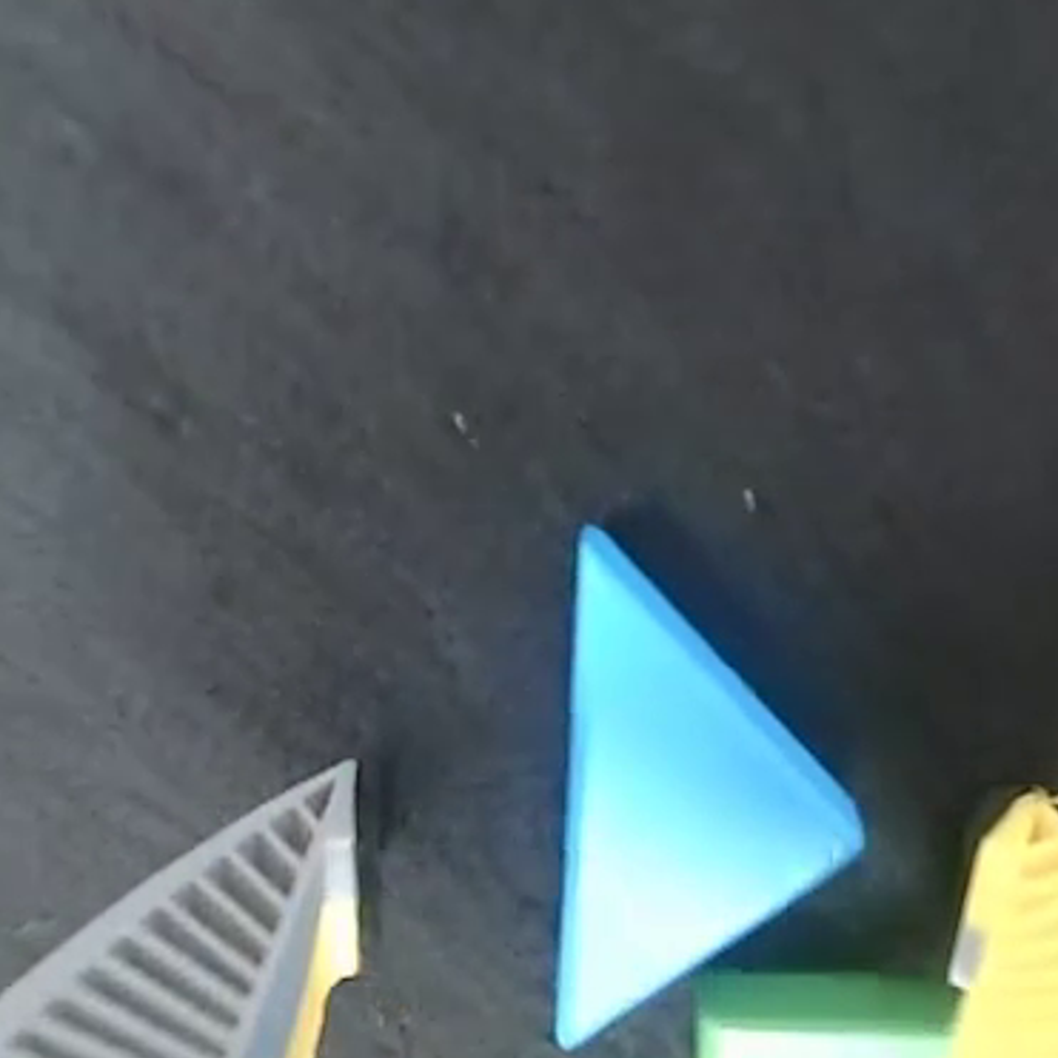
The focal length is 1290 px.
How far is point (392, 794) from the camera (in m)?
0.106
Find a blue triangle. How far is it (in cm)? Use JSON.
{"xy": [674, 791], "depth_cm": 10.1}
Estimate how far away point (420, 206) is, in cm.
8.9
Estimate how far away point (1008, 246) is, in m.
0.085
